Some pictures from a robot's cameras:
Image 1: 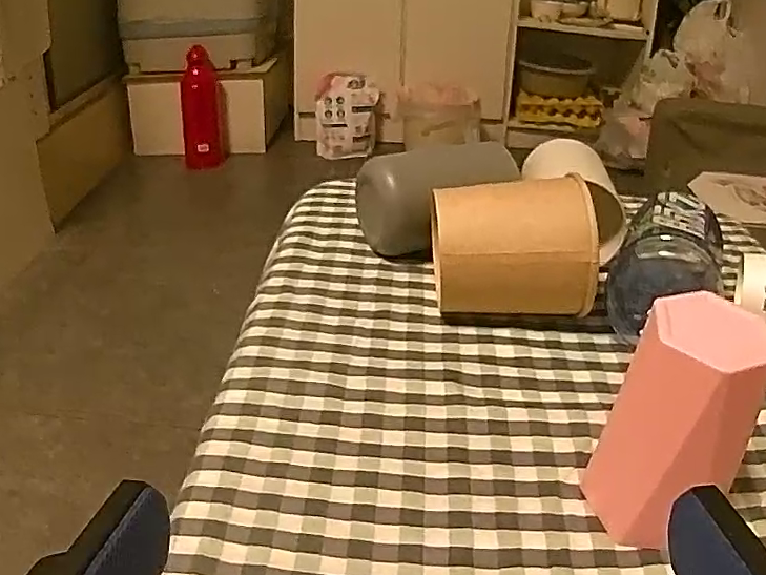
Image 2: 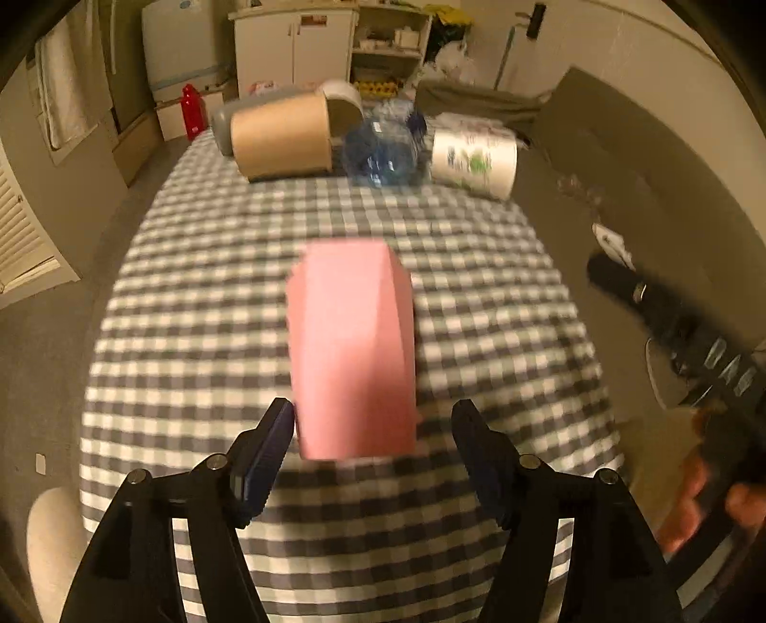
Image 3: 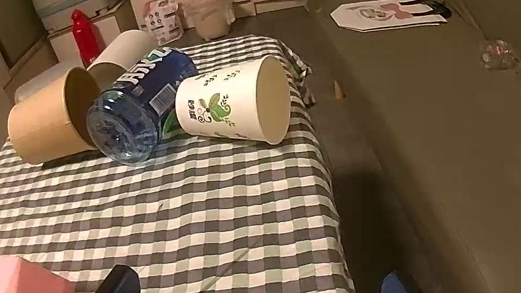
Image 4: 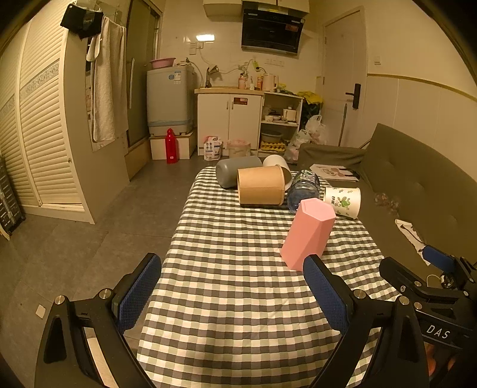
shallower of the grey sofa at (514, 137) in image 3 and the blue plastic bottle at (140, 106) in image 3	the blue plastic bottle
